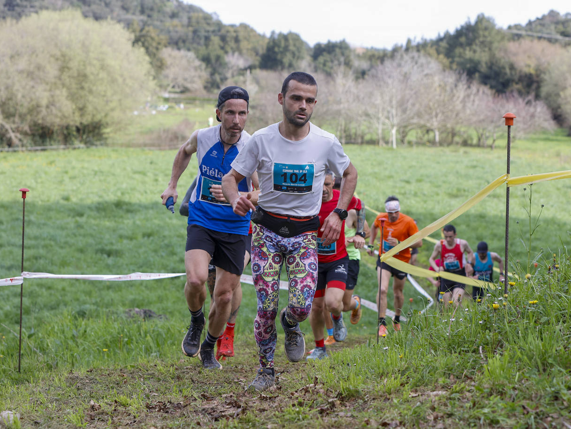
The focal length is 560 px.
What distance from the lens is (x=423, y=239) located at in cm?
1618

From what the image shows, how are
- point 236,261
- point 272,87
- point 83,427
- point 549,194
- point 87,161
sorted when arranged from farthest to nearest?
1. point 272,87
2. point 87,161
3. point 549,194
4. point 236,261
5. point 83,427

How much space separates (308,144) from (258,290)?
1.32 metres

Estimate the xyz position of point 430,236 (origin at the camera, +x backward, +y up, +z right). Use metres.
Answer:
(-15.53, -0.62, 4.06)

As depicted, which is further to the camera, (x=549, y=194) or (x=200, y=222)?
(x=549, y=194)

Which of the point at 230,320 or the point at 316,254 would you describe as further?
the point at 230,320

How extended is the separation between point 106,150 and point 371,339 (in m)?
35.4

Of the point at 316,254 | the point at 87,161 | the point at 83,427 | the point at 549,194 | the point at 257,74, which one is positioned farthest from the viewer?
the point at 257,74

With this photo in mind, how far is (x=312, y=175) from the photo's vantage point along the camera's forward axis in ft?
15.4

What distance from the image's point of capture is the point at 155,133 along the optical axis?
43857mm

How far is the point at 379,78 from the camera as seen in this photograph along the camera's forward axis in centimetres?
6141

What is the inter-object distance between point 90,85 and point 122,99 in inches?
106

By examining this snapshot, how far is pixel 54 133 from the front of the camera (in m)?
40.9

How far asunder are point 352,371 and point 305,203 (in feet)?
4.69

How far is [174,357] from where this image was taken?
688 centimetres

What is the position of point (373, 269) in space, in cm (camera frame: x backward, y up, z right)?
(-1377, -136, 219)

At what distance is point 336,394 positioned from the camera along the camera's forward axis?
4.13 metres

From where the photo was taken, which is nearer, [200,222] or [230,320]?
[200,222]

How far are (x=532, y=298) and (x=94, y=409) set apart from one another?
12.1ft

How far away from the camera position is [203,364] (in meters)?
5.92

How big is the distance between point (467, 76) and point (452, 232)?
70948mm

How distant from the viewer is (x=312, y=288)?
481cm

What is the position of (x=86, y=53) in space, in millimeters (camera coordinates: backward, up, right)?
(-41443, 11871, -14716)
